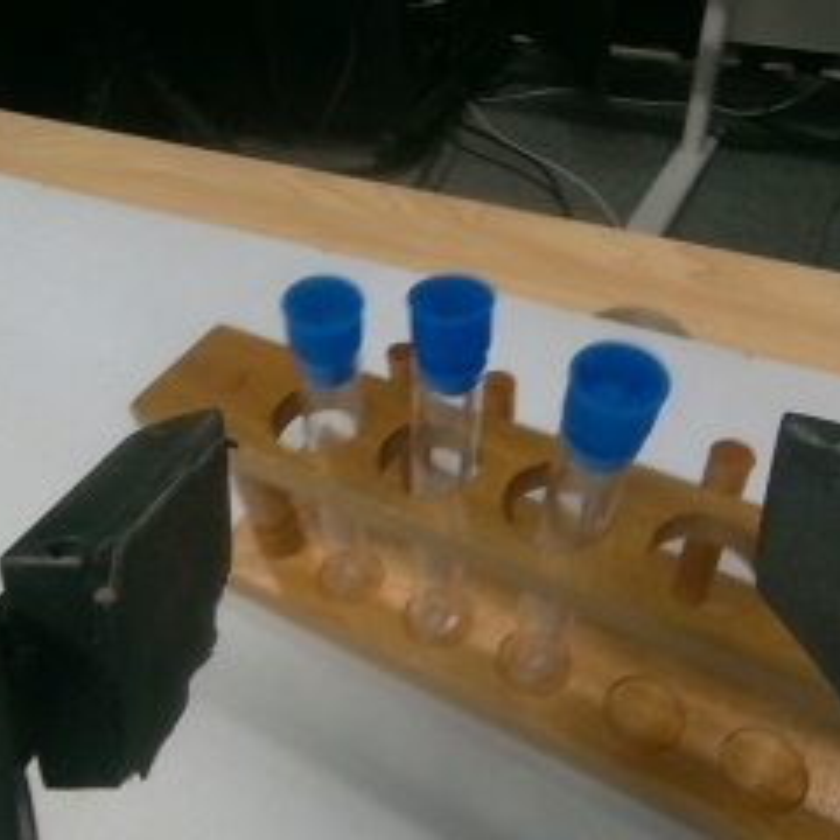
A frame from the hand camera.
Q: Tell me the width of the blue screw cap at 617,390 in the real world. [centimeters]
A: 1.4 centimeters.
